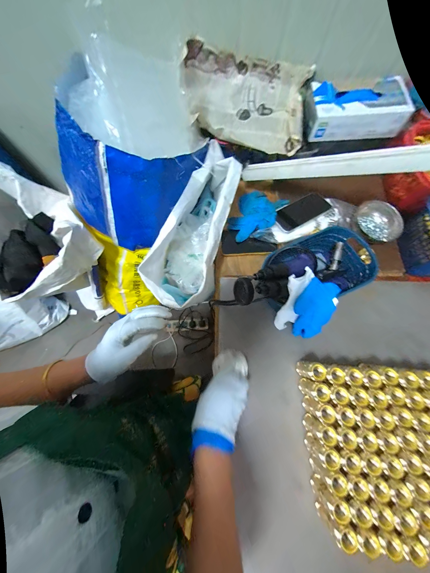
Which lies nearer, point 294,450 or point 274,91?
point 294,450

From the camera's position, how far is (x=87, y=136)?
323 millimetres

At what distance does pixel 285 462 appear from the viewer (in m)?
0.35

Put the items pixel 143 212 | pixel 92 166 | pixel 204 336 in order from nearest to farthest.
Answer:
pixel 92 166
pixel 143 212
pixel 204 336

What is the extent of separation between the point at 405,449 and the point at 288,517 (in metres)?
0.23

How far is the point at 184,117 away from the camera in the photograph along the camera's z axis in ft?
1.37

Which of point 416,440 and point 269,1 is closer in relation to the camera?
point 416,440

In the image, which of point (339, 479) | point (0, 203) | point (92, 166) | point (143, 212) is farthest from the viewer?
point (0, 203)

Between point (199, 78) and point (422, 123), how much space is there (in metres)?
0.54

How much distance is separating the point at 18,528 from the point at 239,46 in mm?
840

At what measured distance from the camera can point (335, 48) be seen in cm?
43.0

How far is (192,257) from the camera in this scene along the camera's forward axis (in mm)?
465

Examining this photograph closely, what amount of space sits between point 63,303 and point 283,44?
128.3 centimetres

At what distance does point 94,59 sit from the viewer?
0.897ft

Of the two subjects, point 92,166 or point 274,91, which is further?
point 274,91

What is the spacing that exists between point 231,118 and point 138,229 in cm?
39.6

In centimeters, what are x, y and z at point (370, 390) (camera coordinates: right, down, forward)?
(27.9, 18.6, 33.2)

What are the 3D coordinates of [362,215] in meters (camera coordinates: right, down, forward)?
(0.379, -0.182, 0.475)

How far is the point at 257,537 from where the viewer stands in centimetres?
31.8

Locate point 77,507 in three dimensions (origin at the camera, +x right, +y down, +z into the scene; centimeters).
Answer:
(-11.7, 18.9, 15.9)

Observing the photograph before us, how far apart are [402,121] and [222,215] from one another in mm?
501

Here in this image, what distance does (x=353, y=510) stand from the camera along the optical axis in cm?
28.3

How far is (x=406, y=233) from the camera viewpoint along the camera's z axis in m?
0.43
